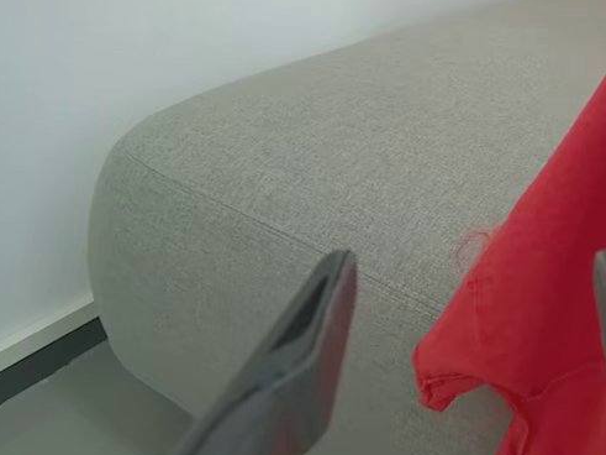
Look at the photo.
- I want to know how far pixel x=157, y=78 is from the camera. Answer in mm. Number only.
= 720
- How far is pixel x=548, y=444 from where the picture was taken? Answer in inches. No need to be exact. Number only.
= 11
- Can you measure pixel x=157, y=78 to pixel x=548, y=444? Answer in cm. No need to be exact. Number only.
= 59
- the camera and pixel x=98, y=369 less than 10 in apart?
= No
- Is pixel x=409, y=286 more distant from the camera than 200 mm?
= Yes
